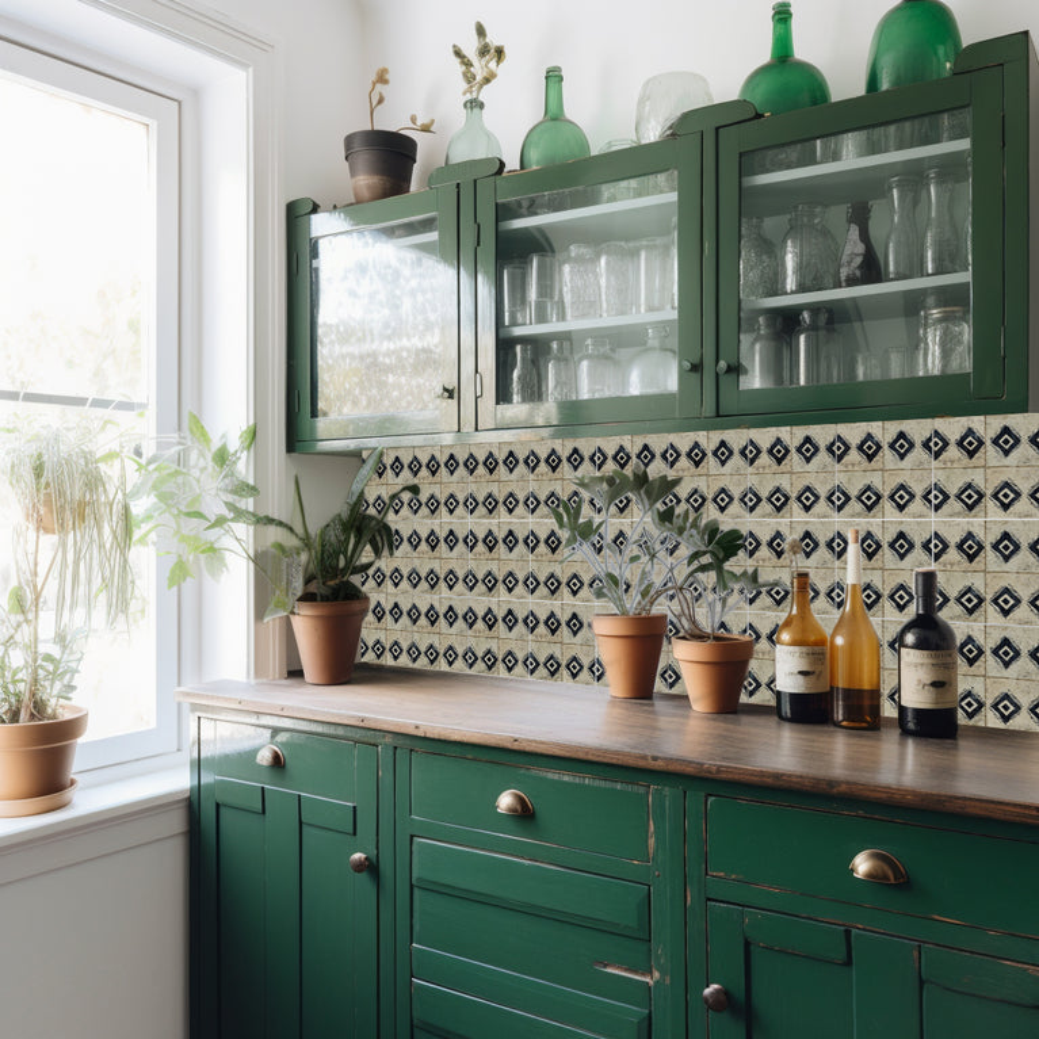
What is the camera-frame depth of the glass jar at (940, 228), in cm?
166.2
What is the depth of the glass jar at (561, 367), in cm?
208.4
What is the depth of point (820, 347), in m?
1.778
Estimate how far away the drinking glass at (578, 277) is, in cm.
207.8
